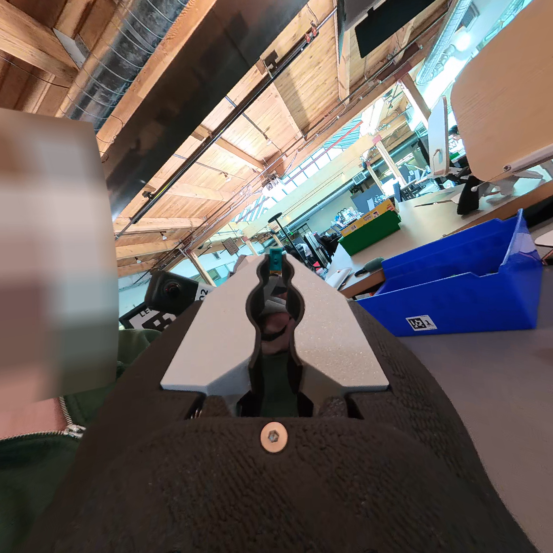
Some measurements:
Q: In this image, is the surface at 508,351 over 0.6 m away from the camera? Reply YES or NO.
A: NO
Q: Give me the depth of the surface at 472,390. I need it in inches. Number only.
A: 11
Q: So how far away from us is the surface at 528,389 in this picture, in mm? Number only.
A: 242
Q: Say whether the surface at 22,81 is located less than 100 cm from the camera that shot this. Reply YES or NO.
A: NO
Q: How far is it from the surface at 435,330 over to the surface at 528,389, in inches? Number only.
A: 6
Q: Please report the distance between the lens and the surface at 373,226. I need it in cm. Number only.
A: 111
